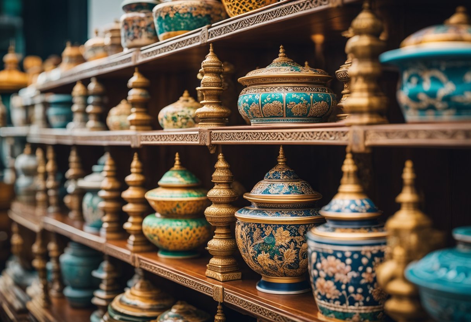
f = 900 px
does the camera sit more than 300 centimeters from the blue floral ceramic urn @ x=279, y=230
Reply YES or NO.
NO
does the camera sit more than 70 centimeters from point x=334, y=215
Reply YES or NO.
YES
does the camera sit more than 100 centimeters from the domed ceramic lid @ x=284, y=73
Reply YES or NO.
YES
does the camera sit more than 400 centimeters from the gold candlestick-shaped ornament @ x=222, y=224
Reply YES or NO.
NO
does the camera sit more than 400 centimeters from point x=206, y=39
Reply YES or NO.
NO
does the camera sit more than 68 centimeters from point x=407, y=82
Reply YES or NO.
YES
